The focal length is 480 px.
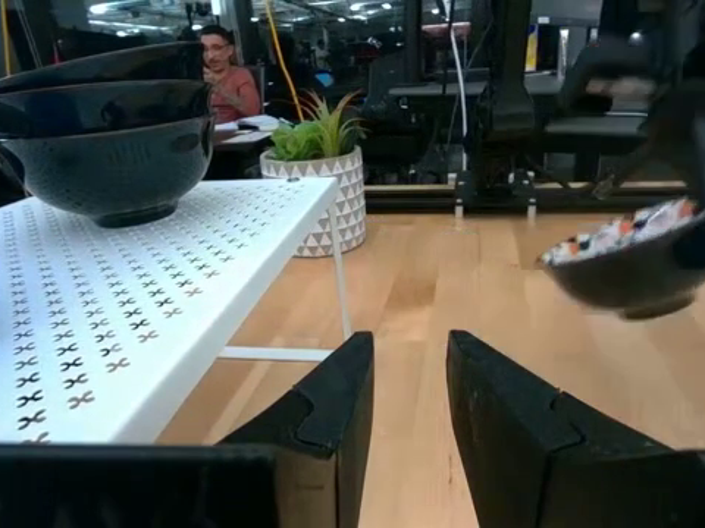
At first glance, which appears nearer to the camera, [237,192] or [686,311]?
[237,192]

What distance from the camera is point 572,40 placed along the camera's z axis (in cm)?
118.6

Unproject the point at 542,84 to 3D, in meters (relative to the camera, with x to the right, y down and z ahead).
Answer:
(0.445, -0.421, 1.097)

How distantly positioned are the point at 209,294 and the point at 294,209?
0.363 feet

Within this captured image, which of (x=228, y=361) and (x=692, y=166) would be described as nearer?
(x=692, y=166)

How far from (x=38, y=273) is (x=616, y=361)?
1.261ft

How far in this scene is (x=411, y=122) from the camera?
1.263 m

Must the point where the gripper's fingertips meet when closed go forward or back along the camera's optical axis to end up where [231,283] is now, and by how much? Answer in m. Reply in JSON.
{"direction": "forward", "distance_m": 0.083}

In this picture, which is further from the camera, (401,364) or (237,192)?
(401,364)

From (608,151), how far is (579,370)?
759 mm

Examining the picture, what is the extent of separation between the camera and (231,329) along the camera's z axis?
17.7 centimetres

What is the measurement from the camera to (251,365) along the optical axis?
0.403 metres

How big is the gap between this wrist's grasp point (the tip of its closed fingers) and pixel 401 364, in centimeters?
28.5

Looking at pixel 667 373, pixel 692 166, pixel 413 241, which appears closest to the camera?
pixel 692 166

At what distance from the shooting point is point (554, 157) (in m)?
1.018

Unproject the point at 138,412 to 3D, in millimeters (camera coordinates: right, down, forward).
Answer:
(-56, 39, 126)

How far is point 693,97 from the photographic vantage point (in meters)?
0.302

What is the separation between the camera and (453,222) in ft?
2.247

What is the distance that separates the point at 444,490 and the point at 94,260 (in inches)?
8.83

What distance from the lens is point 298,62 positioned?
2896 millimetres

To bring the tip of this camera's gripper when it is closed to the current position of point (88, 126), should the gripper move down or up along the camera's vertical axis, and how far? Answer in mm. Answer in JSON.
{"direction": "up", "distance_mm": 87}

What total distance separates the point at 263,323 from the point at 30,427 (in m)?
0.344

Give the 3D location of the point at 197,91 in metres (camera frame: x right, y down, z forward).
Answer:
(-0.085, -0.095, 0.265)

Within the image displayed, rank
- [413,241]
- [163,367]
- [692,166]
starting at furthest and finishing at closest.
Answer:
[413,241], [692,166], [163,367]

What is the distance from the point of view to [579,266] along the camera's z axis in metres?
0.260

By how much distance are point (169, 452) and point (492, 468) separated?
0.058 m

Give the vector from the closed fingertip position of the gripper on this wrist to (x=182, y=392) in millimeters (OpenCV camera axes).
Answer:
(-65, 18, 36)
